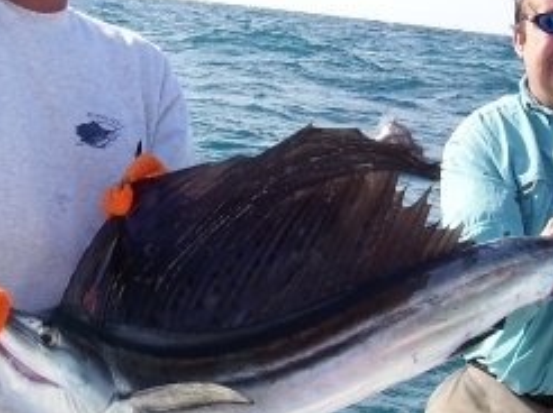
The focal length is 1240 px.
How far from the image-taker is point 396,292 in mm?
1979

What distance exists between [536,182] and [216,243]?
4.02ft

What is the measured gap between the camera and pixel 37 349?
1657 mm

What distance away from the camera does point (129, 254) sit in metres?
1.92

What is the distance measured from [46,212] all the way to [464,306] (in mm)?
684

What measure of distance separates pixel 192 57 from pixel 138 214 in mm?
19099

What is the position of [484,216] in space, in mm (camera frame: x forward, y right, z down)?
(2884, 481, 23)

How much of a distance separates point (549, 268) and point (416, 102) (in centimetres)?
1462

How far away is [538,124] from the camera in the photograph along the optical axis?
3.05 metres

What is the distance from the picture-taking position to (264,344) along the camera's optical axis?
1.90 meters

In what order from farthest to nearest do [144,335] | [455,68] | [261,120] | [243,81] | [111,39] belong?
[455,68] → [243,81] → [261,120] → [111,39] → [144,335]

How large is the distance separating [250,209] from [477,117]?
128cm

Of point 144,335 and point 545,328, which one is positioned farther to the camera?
point 545,328

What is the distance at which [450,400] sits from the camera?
3.03 m

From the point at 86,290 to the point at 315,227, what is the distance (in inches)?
15.5

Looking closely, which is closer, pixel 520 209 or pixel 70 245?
pixel 70 245

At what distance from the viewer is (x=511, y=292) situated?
6.69 ft

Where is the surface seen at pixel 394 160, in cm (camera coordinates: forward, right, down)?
(203, 19, -8)

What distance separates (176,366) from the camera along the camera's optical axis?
6.07 feet

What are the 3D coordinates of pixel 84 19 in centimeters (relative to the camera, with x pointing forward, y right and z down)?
(221, -34, -34)

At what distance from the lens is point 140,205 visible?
195cm

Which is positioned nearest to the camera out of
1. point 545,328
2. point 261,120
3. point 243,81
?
point 545,328

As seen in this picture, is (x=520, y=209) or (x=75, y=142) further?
(x=520, y=209)
